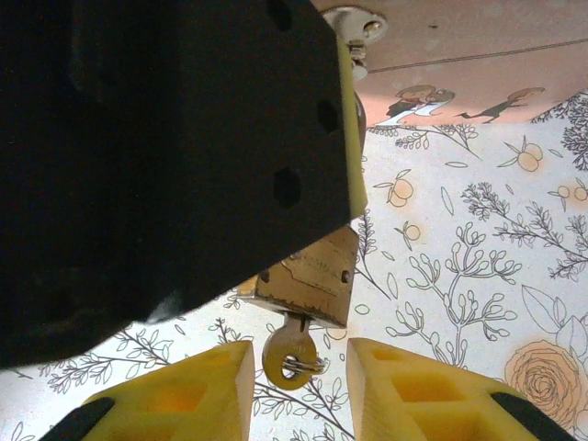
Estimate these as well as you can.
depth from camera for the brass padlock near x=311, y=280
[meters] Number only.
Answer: 0.083
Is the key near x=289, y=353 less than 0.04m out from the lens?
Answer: No
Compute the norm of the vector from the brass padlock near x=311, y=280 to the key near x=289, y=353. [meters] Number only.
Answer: 0.017
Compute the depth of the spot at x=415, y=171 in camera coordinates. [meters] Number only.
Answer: 0.168
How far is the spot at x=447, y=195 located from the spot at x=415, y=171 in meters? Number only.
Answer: 0.019
